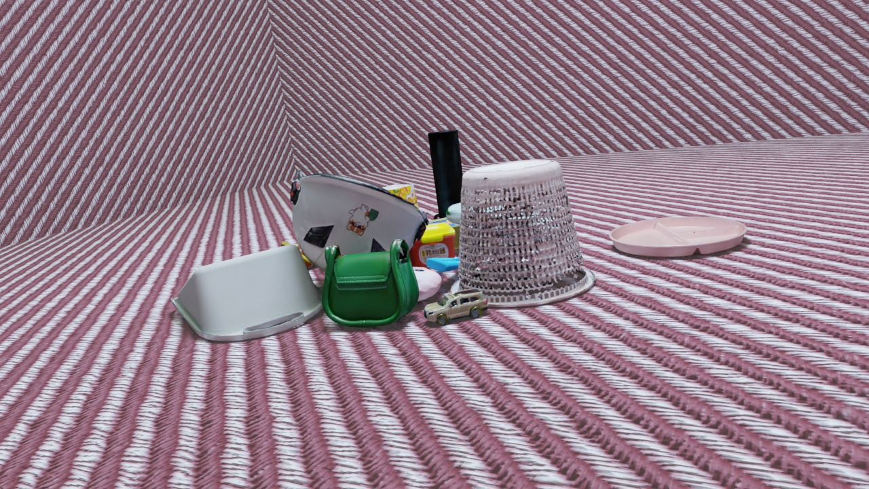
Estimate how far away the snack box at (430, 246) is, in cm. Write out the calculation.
Opposite edges: (427, 225), (426, 266)
Actual size across the line of sight ≈ 7.7 cm
Size in pixels = √((427 - 426)² + (266 - 225)²) = 41 px
Focal length ≈ 620 px
Depth = focal length · actual size / size in pixels = 620 · 7.7 / 41 = 116.4 cm
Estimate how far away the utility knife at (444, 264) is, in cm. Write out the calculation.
Opposite edges: (426, 264), (459, 264)
Actual size across the line of sight ≈ 5.7 cm
Size in pixels = 459 - 426 = 33 px
Depth = focal length · actual size / size in pixels = 620 · 5.7 / 33 = 107.1 cm
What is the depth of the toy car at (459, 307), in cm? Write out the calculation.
Opposite edges: (423, 314), (487, 299)
Actual size across the line of sight ≈ 9.1 cm
Size in pixels = √((487 - 423)² + (314 - 299)²) = 66 px
Depth = focal length · actual size / size in pixels = 620 · 9.1 / 66 = 85.5 cm
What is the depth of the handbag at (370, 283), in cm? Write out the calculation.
Opposite edges: (322, 291), (419, 291)
Actual size across the line of sight ≈ 13.9 cm
Size in pixels = 419 - 322 = 97 px
Depth = focal length · actual size / size in pixels = 620 · 13.9 / 97 = 88.8 cm
